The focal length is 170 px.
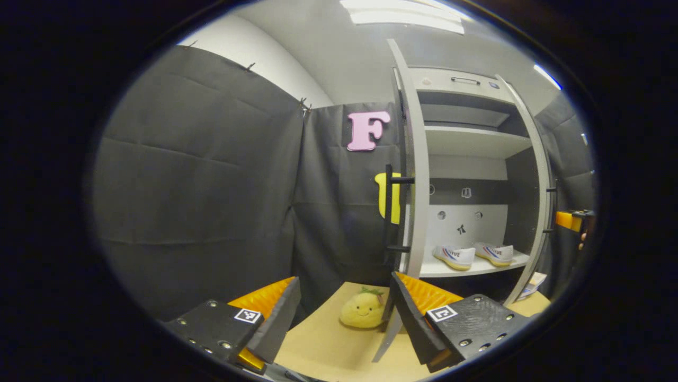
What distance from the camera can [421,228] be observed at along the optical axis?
174mm

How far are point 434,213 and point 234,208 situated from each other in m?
0.949

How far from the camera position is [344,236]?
1029 millimetres

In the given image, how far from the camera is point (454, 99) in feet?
1.386

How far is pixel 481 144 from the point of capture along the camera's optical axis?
0.434 m

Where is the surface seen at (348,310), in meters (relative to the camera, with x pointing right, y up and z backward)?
(0.034, -0.568, -0.562)

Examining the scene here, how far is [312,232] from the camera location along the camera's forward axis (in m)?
1.092

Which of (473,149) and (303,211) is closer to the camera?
(473,149)

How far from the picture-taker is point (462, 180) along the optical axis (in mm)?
601

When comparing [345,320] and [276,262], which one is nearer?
[345,320]

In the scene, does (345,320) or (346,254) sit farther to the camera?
(346,254)

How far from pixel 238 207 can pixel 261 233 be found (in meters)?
0.234

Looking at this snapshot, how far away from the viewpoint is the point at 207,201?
1.989ft

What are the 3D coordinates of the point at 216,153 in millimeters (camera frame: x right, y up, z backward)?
(-597, 217, -642)

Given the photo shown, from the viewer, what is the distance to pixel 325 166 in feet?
3.583

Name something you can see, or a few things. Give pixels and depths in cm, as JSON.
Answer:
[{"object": "cabinet", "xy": [471, 138], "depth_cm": 40.8}]

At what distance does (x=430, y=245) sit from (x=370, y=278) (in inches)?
20.82

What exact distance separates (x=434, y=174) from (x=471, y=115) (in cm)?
36.3
